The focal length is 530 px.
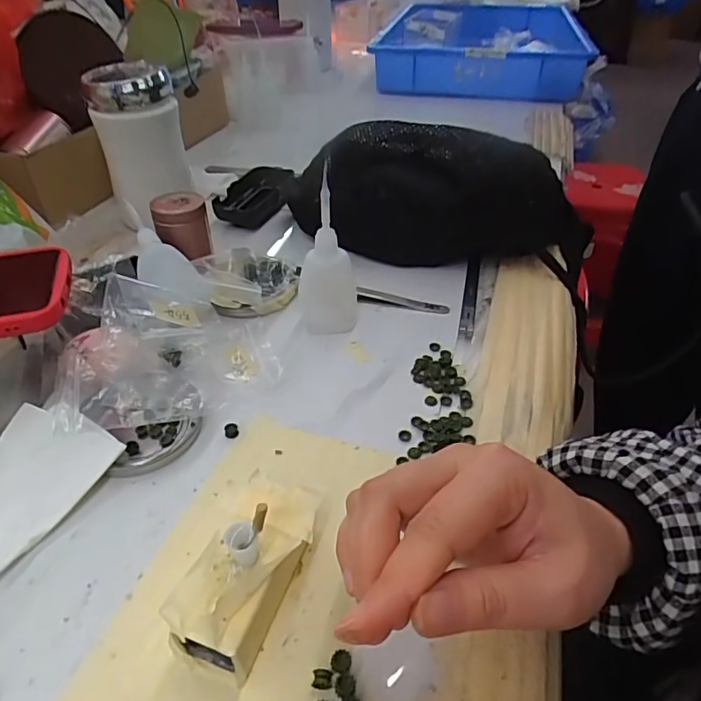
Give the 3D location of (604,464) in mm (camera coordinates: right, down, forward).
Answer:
(125, 56, 260)

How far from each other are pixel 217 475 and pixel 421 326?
0.200 meters

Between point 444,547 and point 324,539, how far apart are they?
12.0cm

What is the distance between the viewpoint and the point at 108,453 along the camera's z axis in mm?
307

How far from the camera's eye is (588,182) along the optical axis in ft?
4.665

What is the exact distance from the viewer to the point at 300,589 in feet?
0.850

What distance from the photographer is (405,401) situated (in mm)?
357

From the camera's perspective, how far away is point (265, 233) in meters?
0.555

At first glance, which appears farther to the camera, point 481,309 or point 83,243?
point 83,243

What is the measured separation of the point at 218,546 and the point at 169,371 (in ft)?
0.520

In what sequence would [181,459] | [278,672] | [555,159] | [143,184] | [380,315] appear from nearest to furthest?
[278,672] < [181,459] < [380,315] < [143,184] < [555,159]

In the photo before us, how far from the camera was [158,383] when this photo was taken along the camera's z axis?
0.356m

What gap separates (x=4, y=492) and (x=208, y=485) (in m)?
0.110

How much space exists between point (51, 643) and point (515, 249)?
1.452ft

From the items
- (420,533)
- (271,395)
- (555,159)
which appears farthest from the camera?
(555,159)

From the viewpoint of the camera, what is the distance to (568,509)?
20.2 centimetres

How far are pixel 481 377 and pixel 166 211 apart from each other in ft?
0.941

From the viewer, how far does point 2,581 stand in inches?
10.19

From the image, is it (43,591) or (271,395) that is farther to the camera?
(271,395)

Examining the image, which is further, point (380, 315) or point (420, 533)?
point (380, 315)

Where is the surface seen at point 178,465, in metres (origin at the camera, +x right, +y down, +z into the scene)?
(-0.102, 0.068, 0.314)

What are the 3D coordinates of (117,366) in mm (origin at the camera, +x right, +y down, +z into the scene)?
(-154, 11, 348)

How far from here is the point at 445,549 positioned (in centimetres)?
17.3
